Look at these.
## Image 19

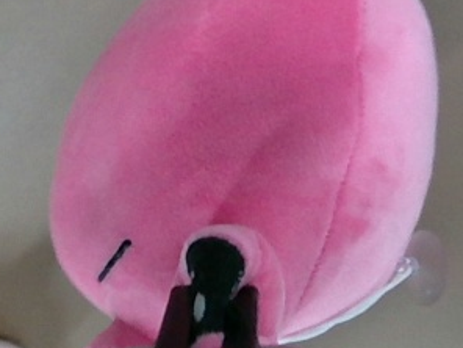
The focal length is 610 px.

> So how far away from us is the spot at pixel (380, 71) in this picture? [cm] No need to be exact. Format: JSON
{"value_cm": 18}
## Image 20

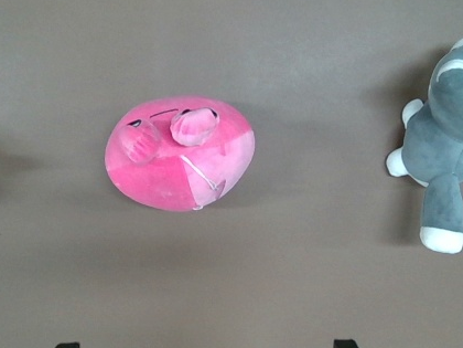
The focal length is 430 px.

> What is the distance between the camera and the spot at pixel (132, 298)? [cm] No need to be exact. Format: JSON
{"value_cm": 67}
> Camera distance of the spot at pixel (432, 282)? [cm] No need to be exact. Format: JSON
{"value_cm": 65}
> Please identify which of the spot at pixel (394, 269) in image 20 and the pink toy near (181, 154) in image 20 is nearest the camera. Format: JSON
{"value": "pink toy near (181, 154) in image 20"}
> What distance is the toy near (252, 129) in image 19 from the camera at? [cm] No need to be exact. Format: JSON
{"value_cm": 18}
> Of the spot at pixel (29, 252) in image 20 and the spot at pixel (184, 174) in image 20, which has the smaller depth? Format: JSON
{"value": "spot at pixel (184, 174) in image 20"}
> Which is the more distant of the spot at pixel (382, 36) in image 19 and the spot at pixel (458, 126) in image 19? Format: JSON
{"value": "spot at pixel (458, 126) in image 19"}
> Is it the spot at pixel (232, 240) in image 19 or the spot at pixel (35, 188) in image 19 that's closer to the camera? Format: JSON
{"value": "spot at pixel (232, 240) in image 19"}
